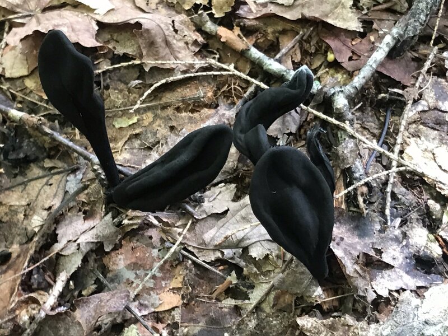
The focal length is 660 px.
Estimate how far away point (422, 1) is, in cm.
18.4
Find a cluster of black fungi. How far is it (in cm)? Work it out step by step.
Pixel: (206, 153)
Endpoints: (41, 82), (332, 207)
Size in the image = √((332 − 41)² + (207 − 82)²) = 317 px
Actual size ≈ 6.8 cm
Depth = focal length × actual size / size in the image = 660 × 6.8 / 317 = 14.2 cm
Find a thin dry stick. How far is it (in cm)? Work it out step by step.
Pixel: (401, 137)
Endpoints: (387, 224), (434, 46)
Size in the image = √((434 − 387)² + (224 − 46)²) = 184 px
Actual size ≈ 4.7 cm
Depth = focal length × actual size / size in the image = 660 × 4.7 / 184 = 16.9 cm
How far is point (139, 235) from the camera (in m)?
0.163
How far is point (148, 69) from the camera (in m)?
0.187
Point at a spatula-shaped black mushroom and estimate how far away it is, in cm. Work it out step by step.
Pixel: (76, 95)
Endpoints: (47, 35), (117, 182)
Size in the image = √((117 − 47)² + (182 − 35)²) = 163 px
Actual size ≈ 3.5 cm
Depth = focal length × actual size / size in the image = 660 × 3.5 / 163 = 14.2 cm
